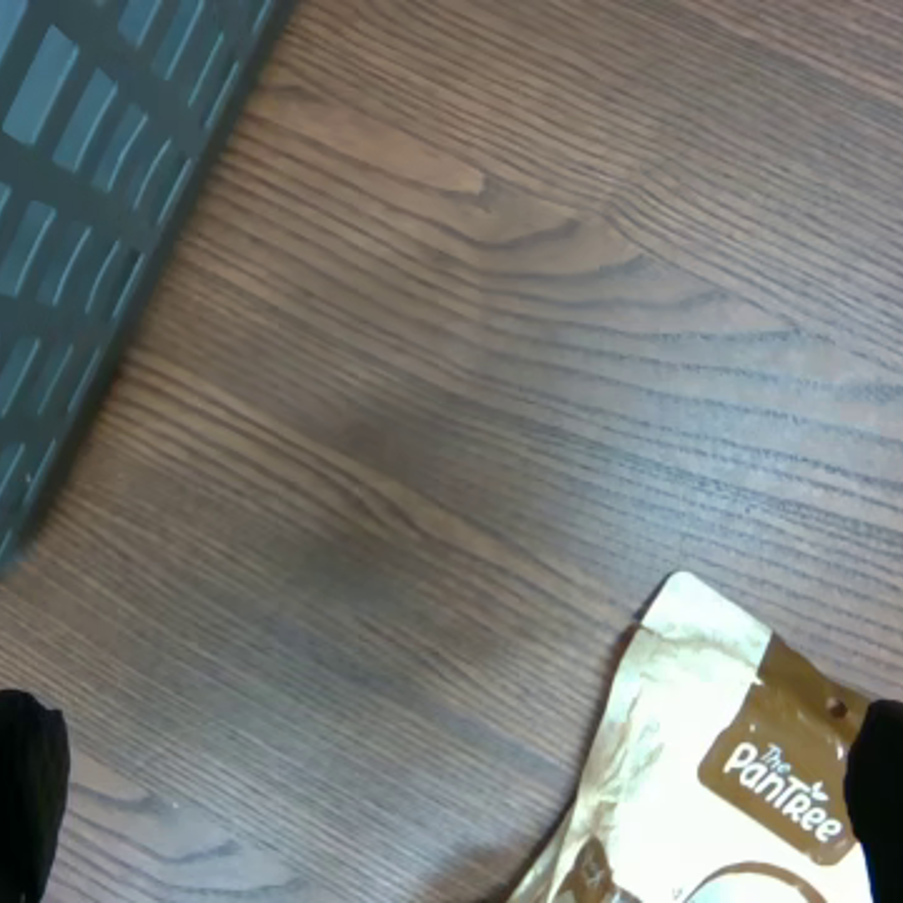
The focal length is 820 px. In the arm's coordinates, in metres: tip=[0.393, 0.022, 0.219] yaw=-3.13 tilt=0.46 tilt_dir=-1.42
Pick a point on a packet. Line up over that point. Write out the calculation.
Packet: pixel (703, 823)
Going straight down, the gripper lands at: (478, 541)
Gap right in the picture ≈ 0.083 m
Gap up in the picture ≈ -0.099 m
Picture right, in the arm's axes = (cos(yaw), sin(yaw)) = (cos(-3.13), sin(-3.13)) = (-1.000, -0.012)
Picture up, in the arm's axes = (-sin(yaw), cos(yaw)) = (0.012, -1.000)
Move = gap right × picture right + gap up × picture up = 0.083 × (-1.000, -0.012) + (-0.099) × (0.012, -1.000) = (-0.084, 0.098) m
New position = tip + move = (0.393, 0.022) + (-0.084, 0.098) = (0.309, 0.120) m
Distance to move = √((-0.084)² + 0.098²) = 0.129 m
Lined up before the move (within 0.02 m)? 0.129 ≥ 0.02, so no
